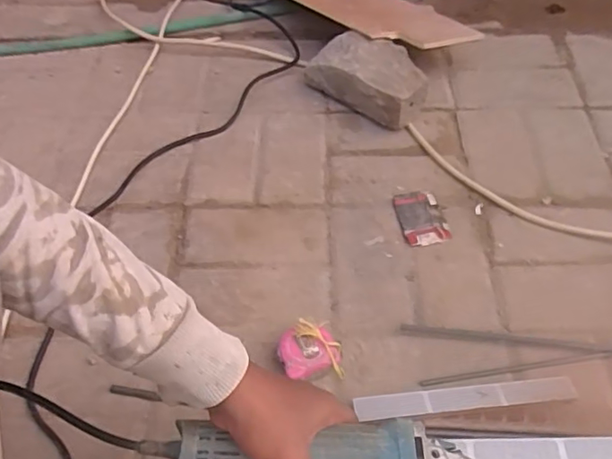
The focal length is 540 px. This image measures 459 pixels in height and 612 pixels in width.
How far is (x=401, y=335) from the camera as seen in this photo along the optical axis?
659mm

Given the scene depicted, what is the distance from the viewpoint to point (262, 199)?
824mm

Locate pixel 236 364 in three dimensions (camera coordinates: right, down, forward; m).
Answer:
(-0.049, 0.095, 0.366)

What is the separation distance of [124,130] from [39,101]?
0.19 m

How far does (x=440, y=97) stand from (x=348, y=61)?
0.572 feet

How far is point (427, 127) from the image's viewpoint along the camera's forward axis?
929 mm

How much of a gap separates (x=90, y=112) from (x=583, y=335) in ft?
2.80

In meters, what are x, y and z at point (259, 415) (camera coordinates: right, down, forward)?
(-0.033, 0.133, 0.370)

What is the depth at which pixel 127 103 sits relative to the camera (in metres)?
1.00

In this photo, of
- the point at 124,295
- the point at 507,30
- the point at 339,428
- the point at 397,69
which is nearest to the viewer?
the point at 124,295

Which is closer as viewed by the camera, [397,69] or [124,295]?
[124,295]

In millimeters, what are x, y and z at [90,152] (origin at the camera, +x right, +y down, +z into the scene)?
(-346, -117, 890)

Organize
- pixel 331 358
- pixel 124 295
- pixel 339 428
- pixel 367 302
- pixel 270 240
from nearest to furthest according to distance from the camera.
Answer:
pixel 124 295 → pixel 339 428 → pixel 331 358 → pixel 367 302 → pixel 270 240

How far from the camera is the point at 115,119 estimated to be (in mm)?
951

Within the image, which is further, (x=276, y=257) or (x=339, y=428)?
(x=276, y=257)

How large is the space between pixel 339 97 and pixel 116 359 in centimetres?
68.6

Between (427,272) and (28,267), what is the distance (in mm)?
520

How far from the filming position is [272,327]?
0.68 m

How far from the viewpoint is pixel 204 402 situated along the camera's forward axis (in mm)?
366

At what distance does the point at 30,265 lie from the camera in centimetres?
32.4

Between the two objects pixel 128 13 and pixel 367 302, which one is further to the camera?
pixel 128 13

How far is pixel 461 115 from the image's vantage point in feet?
3.10

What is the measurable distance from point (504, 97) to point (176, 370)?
32.09 inches
